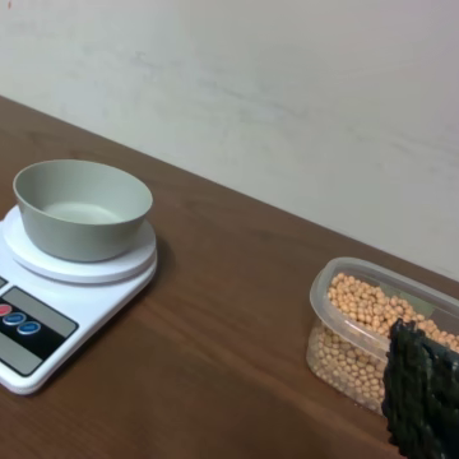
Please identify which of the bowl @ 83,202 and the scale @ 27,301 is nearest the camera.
The scale sits closer.
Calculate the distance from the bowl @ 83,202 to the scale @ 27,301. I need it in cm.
~12.8 cm
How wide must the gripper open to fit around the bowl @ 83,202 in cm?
10.9 cm or so.
